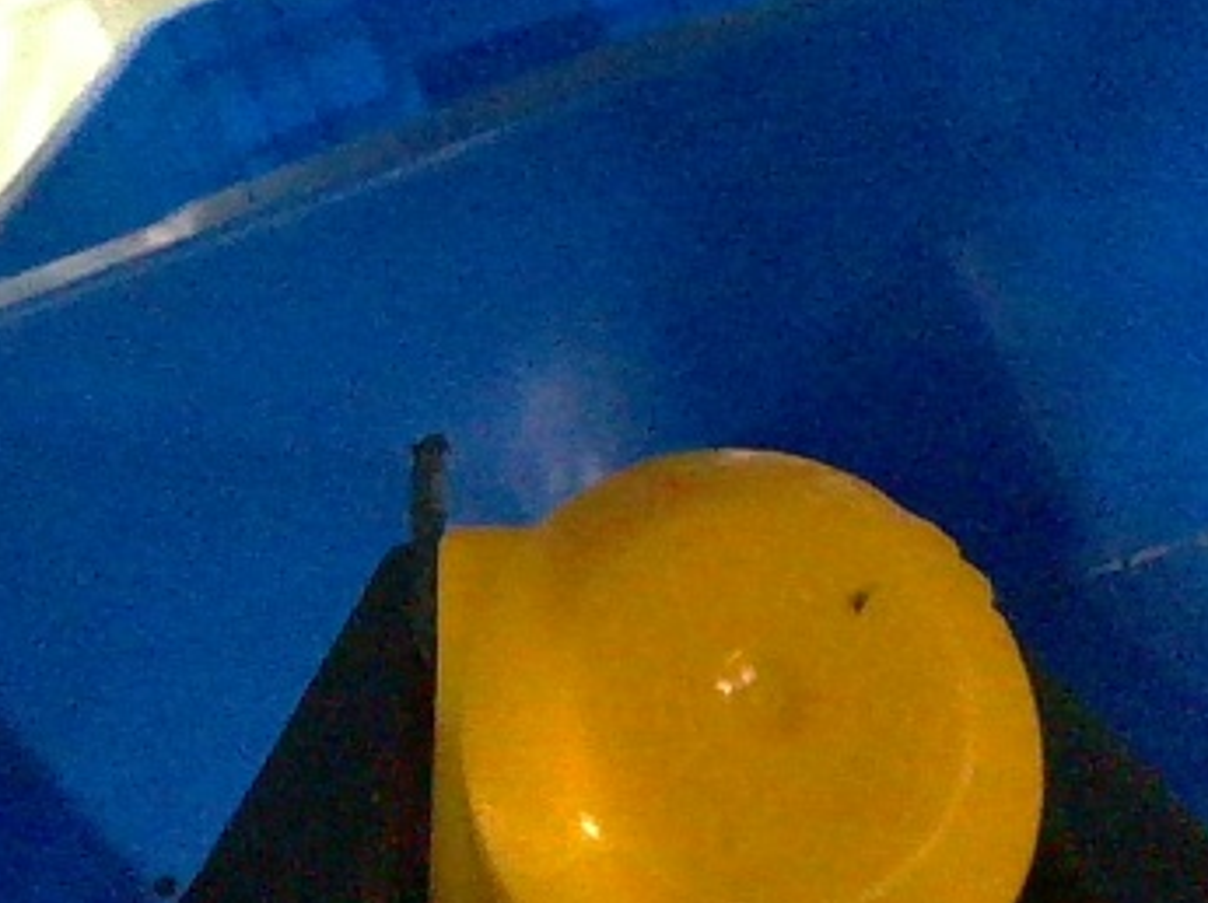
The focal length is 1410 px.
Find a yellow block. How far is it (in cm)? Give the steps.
Position in the image: (744, 761)
Opposite edges: (435, 773), (1041, 773)
Apparent size = 1041 - 435 = 606 px
Physical size ≈ 2.9 cm
Distance from the camera = focal length * physical size / apparent size = 1410 * 2.9 / 606 = 6.7 cm
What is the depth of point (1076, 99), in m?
0.29
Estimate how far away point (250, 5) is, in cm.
71.5
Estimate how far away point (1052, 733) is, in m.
0.07
